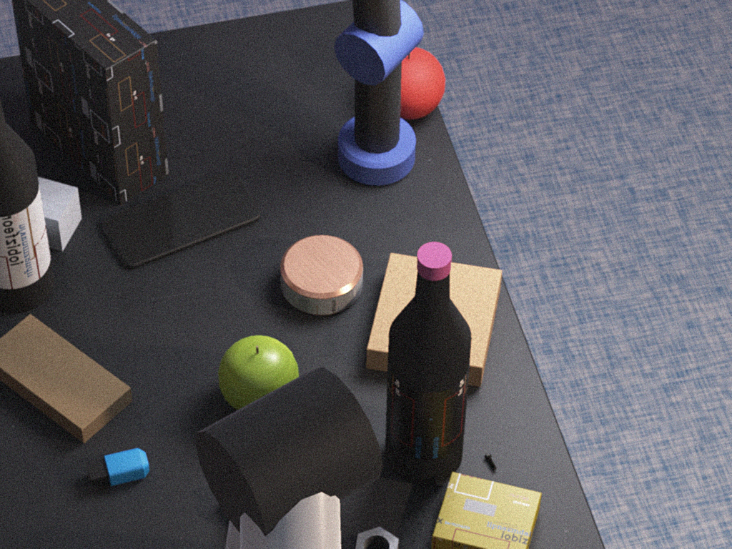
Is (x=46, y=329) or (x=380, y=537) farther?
(x=46, y=329)

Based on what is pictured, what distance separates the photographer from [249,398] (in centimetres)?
212.2

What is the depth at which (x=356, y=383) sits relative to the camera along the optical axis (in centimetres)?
219.6

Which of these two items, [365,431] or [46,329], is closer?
[365,431]

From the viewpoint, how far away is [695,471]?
3.106 meters

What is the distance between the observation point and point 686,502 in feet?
10.079

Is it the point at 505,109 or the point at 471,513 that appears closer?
the point at 471,513

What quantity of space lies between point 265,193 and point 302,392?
80.3cm

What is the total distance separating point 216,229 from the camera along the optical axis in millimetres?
2313

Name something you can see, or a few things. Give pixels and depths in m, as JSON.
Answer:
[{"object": "plug", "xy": [119, 467], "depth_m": 2.104}, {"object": "box", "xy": [95, 89], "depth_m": 2.232}]

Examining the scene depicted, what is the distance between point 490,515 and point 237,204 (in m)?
0.479

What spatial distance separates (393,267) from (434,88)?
0.242m

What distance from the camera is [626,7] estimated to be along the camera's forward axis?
146.09 inches

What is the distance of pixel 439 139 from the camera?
2.410 meters

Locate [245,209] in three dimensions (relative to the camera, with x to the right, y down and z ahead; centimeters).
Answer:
(-12.8, -7.0, 233.1)

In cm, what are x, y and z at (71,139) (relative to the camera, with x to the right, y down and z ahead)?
(-31.7, -14.5, 235.4)

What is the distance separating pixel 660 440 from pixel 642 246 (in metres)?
0.364

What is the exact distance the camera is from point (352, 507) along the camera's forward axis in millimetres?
2101
